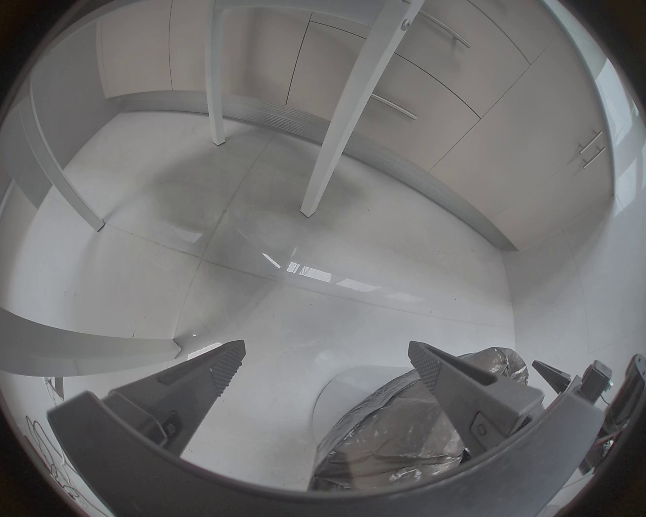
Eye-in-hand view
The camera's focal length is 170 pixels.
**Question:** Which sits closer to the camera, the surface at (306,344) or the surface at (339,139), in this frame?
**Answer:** surface at (339,139)

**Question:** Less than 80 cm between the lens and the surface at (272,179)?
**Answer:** yes

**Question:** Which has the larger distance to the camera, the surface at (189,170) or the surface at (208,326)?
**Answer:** surface at (189,170)

